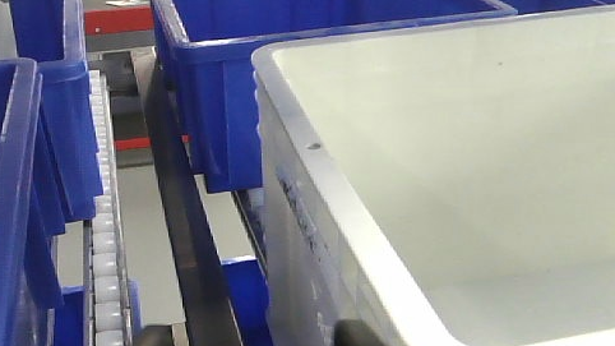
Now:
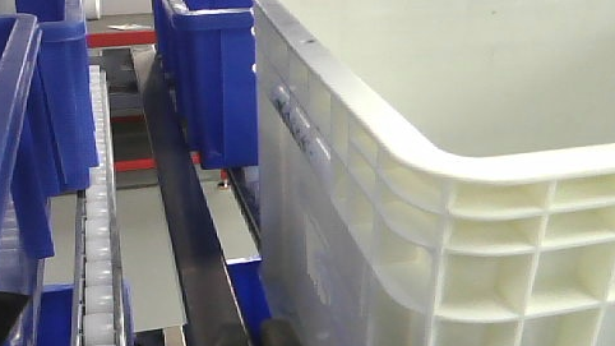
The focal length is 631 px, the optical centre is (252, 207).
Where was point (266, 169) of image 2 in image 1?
[273, 234]
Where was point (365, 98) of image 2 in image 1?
[373, 247]
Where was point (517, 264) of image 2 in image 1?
out of view
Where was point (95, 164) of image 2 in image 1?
[100, 192]
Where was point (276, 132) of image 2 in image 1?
[282, 209]
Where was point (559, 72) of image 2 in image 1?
[567, 115]
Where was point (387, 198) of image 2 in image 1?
out of view
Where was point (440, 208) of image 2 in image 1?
out of view
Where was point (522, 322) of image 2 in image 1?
out of view
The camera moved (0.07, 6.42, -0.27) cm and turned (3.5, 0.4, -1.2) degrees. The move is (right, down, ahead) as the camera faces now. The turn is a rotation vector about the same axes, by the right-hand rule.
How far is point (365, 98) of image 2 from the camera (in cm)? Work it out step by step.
Match in image 1: (373, 247)
Lens distortion: small
Corrected for the turn = (373, 247) rotated by (-3.5, -0.4, 1.2) degrees = (368, 288)
Parallax in y = 288 − 98 = 190 px
Pixels from centre = 288 − 207 = 81 px
Depth = (focal length × move down − pixels from centre × move ahead) / parallax = (631 × 6.42 − 81 × (-0.27)) / 190 = (4051.02 − (-21.87)) / 190 = 4072.89 / 190 = 21.4 cm
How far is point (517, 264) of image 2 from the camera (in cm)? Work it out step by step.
Match in image 1: out of view, so can't triangulate
Estimated depth ≈ 18.3 cm
